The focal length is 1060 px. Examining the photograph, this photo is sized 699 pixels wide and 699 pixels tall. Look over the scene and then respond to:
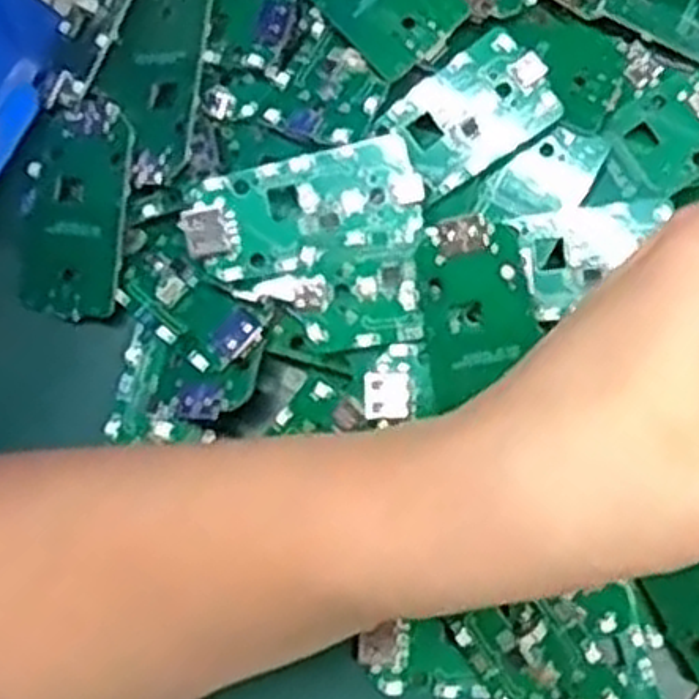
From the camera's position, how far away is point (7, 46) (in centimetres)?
32.6

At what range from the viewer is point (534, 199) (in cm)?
29.4

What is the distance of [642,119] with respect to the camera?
295mm

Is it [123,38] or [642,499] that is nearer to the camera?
[642,499]

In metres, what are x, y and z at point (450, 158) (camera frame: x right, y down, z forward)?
(0.028, -0.054, 0.295)

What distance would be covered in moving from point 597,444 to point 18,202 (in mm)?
217

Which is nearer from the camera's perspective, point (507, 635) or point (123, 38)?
point (507, 635)

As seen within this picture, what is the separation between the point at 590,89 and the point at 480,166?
0.040 meters

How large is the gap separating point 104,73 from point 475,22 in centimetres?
11.5

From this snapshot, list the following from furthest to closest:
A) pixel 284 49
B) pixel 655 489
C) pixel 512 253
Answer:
pixel 284 49
pixel 512 253
pixel 655 489

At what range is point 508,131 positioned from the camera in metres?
0.294

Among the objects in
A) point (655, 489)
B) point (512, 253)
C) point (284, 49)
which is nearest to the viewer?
point (655, 489)

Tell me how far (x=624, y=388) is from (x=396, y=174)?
0.424 feet

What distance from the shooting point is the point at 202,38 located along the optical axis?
315 mm

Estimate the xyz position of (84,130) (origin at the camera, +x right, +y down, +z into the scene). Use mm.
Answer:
(-78, -66, 327)

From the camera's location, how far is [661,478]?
180 millimetres

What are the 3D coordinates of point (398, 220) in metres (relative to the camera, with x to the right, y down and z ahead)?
(0.014, -0.036, 0.293)

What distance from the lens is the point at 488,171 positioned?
0.968ft

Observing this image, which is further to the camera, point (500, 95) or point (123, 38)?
point (123, 38)

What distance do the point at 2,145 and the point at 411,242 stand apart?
131 mm

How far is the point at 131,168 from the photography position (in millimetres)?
323

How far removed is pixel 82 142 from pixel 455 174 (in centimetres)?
11.3

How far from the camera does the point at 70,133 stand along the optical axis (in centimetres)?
32.8
